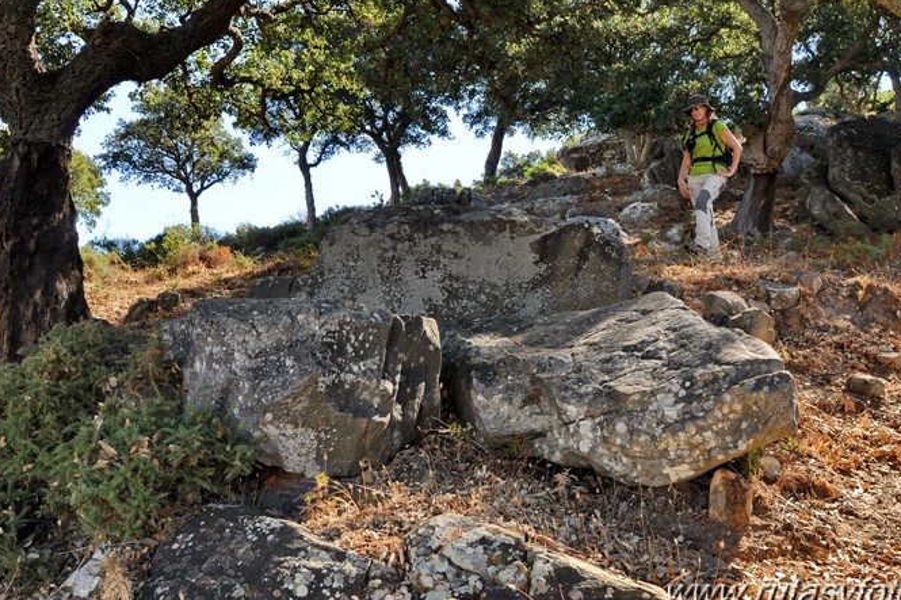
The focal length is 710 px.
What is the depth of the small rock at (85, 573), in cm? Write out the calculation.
Opposite edges: (105, 554), (68, 593)
Real span ≈ 33.0 cm
Span in pixels = √((105 − 68)² + (593 − 554)²) = 54 px
Distance = focal length × real span ÷ span in pixels = 710 × 33.0 ÷ 54 = 433.9 cm
